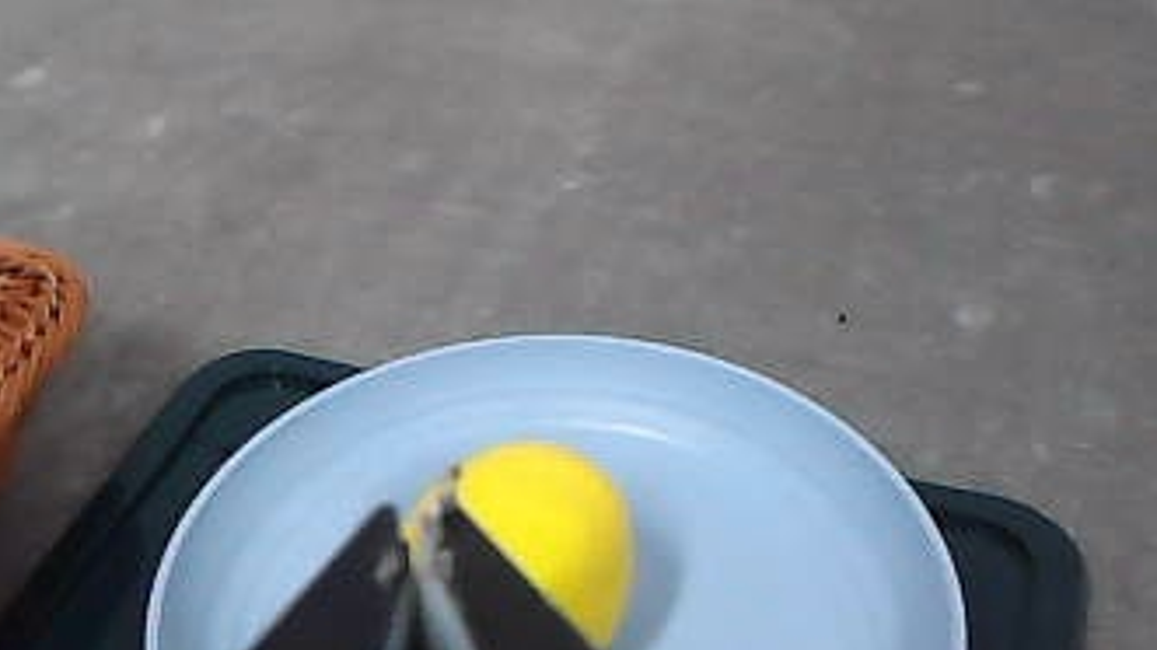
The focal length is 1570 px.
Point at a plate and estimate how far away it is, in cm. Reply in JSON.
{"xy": [774, 616], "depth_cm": 40.1}
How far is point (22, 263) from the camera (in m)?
0.465
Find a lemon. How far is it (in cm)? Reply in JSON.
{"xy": [557, 525], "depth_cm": 37.0}
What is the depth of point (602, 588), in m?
0.373
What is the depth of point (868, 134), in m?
0.600
